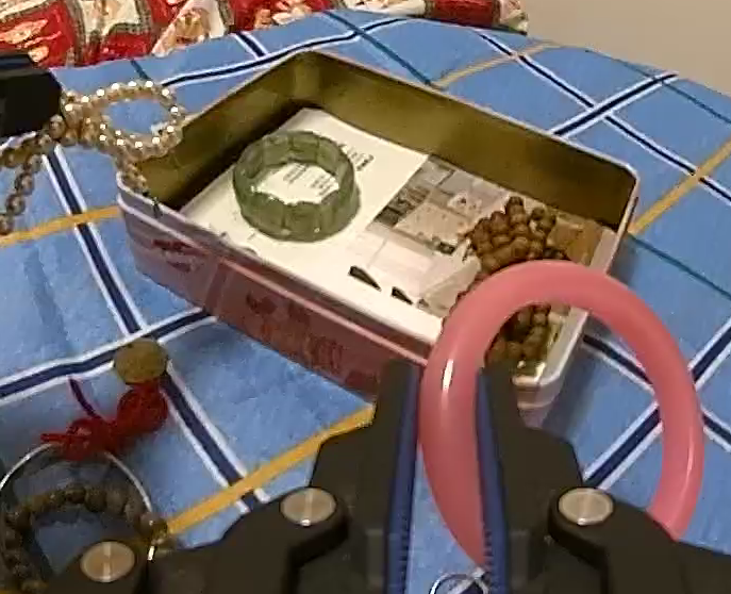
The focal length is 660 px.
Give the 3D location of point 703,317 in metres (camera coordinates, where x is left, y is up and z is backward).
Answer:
(-0.161, -0.013, -0.283)

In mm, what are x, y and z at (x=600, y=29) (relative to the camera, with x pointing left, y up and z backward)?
(-544, 620, -1356)

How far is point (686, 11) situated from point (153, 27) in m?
1.186

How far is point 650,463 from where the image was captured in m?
0.231

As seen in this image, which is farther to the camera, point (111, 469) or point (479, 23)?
point (479, 23)

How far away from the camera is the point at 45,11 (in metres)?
0.451

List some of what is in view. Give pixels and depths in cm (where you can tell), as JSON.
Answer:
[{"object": "open tin", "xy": [351, 330], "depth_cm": 22.9}, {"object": "pink bangle", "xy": [653, 342]}, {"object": "red tassel charm", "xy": [125, 421], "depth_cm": 23.0}, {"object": "dark bead bracelet", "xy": [63, 516]}, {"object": "green bangle", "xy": [294, 190]}]

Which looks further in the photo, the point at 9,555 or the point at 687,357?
the point at 687,357

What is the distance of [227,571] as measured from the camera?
68 millimetres

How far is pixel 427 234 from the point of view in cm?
31.6

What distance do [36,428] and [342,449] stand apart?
18.0 cm

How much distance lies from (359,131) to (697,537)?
0.902ft

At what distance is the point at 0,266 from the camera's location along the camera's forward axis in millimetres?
267

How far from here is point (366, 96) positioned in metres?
0.348

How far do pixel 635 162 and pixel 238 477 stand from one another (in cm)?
28.7

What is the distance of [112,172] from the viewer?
31.6 centimetres

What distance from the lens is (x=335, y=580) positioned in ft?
0.234

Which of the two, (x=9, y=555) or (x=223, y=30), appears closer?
(x=9, y=555)
